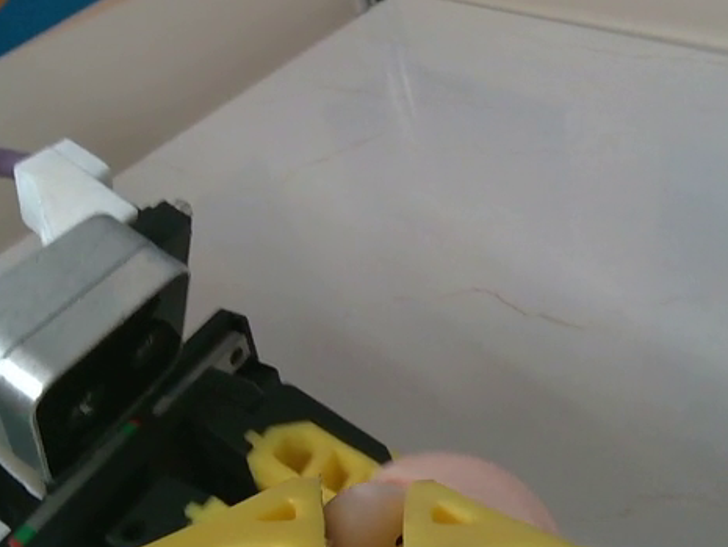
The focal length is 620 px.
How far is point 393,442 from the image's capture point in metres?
0.33

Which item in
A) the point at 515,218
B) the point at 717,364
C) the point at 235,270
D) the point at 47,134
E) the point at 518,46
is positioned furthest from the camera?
the point at 47,134

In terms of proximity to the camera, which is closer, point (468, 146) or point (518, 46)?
point (468, 146)

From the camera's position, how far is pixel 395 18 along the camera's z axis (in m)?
0.70

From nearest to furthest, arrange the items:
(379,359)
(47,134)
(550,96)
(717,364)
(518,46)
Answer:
(717,364) < (379,359) < (550,96) < (518,46) < (47,134)

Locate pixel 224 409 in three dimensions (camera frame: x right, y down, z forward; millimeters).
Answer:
(-38, 37, 166)

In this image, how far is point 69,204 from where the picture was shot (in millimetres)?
137

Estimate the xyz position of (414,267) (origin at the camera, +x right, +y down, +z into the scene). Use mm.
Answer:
(34, -4, 420)

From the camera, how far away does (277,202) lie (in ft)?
1.69

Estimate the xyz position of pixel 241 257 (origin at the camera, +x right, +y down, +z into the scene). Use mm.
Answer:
(-95, -12, 478)

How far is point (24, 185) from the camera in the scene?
0.462 feet

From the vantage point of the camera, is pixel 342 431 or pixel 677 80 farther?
pixel 677 80

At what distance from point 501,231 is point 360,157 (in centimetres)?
16.0

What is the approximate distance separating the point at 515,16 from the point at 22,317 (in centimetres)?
61.8

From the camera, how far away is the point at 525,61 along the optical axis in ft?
1.84

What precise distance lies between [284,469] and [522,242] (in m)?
0.29

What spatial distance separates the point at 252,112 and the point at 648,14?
1.252 feet

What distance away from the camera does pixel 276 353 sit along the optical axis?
40.0 centimetres

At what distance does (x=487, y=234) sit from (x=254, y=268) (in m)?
0.17

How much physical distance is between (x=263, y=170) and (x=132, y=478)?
431 millimetres

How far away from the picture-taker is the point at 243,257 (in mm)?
478

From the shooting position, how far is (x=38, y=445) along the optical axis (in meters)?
0.11
